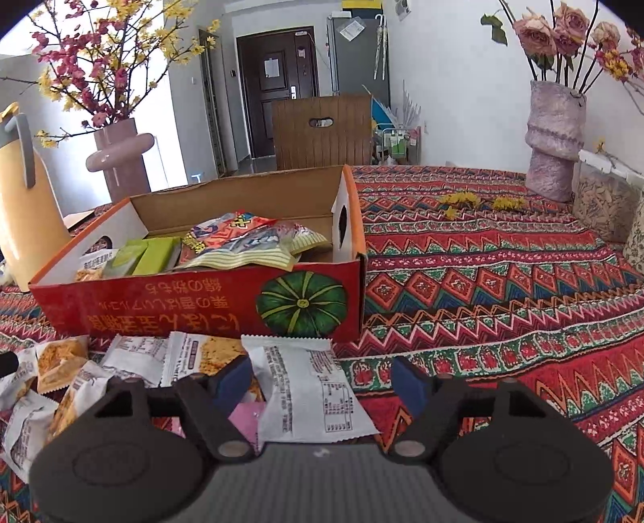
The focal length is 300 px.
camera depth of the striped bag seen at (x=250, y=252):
18.1 cm
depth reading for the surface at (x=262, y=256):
17.4 cm
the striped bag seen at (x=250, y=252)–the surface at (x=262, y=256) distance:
1.2 cm
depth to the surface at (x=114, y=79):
32.6 cm
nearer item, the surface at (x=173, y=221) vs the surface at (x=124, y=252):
The surface at (x=124, y=252)
